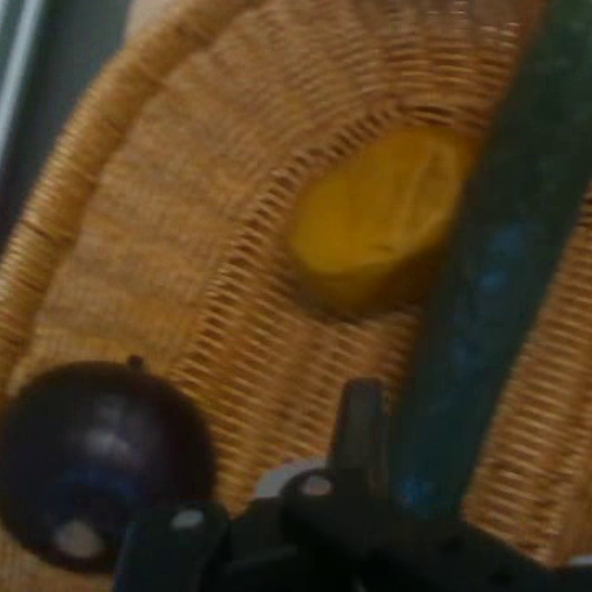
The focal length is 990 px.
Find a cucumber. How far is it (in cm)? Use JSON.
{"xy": [584, 68], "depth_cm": 30.4}
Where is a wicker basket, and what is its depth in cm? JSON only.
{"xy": [379, 20], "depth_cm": 40.7}
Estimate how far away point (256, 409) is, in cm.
40.3
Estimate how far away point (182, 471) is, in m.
0.359
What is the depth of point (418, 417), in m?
0.329
